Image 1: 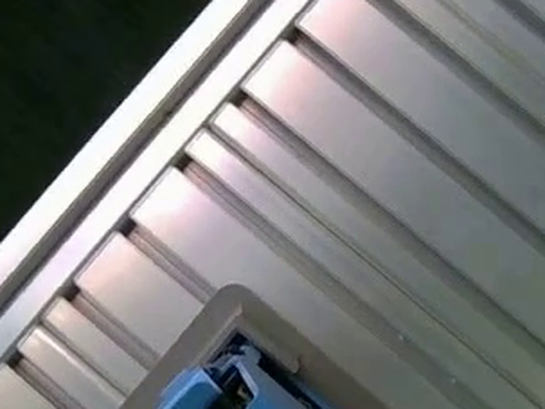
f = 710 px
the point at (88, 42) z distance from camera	118.6 centimeters.
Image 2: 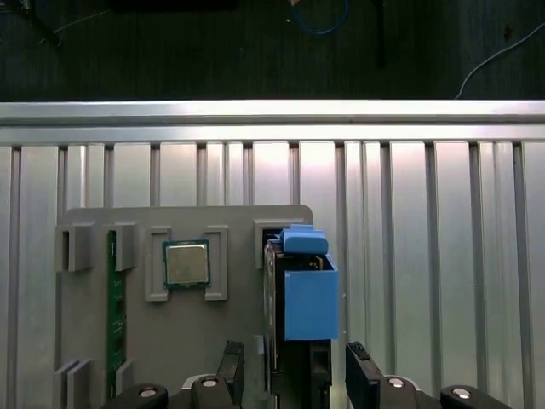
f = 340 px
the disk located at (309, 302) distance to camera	12.7 centimeters.
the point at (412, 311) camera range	28.5 centimeters.
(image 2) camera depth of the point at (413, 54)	113.4 centimeters.
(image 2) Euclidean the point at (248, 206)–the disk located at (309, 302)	16.0 centimeters.
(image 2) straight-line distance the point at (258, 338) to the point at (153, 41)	112.6 centimeters.
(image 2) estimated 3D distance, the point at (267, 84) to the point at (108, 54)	53.3 centimeters.
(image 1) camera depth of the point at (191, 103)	33.9 centimeters.
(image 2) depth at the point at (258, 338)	27.3 centimeters.
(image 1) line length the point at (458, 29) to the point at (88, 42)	94.6 centimeters.
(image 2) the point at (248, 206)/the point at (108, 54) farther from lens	The point at (108, 54).
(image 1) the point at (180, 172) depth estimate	33.9 centimeters.
